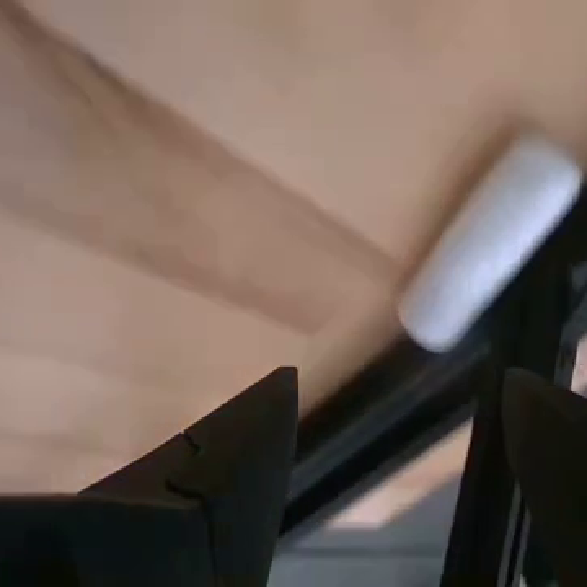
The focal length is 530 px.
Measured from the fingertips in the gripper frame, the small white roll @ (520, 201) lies thirty-nine millimetres right, twenty-six millimetres up and sixty-five millimetres forward.
